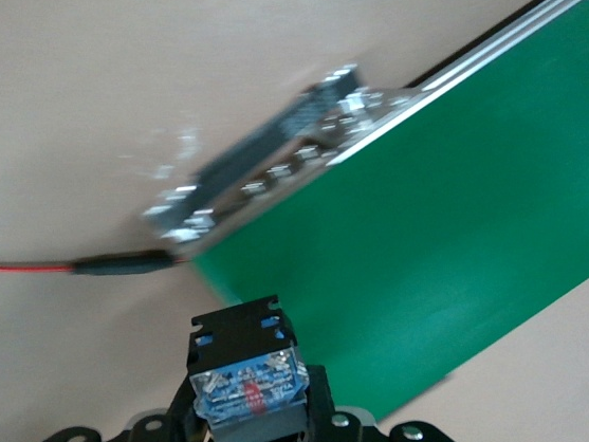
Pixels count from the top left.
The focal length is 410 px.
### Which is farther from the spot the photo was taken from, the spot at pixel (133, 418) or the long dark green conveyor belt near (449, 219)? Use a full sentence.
Between the spot at pixel (133, 418) and the long dark green conveyor belt near (449, 219), the object deeper in the scene is the spot at pixel (133, 418).

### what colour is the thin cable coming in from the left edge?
Red and black

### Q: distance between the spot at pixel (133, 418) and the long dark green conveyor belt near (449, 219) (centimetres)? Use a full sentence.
The segment joining the spot at pixel (133, 418) and the long dark green conveyor belt near (449, 219) has a length of 23.4 cm.

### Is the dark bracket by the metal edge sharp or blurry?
Blurry, looks like motion blur

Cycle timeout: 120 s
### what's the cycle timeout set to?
The cycle timeout is set to 120 s.

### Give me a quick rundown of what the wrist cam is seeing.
A wide green belt-like surface with a metal edge runs diagonally across the right side, over a plain pale background. A dark bracket with shiny metal hardware sits at its edge, and a cable comes in from the left. At the bottom is part of the gripper, with a black and translucent blue housing.

